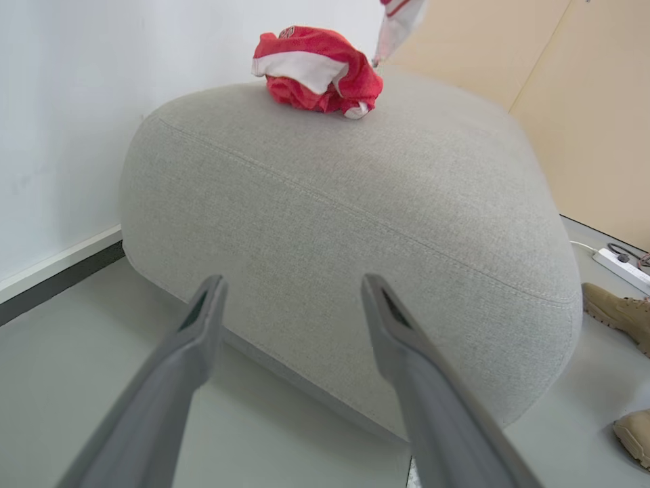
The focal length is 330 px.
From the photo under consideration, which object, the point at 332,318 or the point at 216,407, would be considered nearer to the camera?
the point at 332,318

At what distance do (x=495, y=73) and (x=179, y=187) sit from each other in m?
1.480

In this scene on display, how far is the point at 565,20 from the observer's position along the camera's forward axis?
1273 millimetres

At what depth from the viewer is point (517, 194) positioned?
408 mm

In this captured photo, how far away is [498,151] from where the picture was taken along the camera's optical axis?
1.655 ft

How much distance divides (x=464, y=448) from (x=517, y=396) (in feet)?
1.095

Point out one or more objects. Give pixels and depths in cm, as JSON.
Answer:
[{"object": "crumpled garment", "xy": [320, 67], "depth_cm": 36.2}]

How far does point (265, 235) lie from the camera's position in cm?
33.8

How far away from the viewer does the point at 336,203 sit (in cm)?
32.8

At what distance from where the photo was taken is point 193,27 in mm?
533

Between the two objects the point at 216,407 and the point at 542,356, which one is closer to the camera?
the point at 542,356

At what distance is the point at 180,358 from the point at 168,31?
59.1cm

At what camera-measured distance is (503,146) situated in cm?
54.2

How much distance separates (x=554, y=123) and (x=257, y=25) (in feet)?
4.262

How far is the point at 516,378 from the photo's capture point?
319 millimetres

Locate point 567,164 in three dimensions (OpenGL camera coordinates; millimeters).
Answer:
(1005, 330, -1476)

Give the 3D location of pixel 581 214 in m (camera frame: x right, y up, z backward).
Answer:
(1.107, 0.126, -1.532)

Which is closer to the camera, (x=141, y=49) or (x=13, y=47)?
(x=13, y=47)
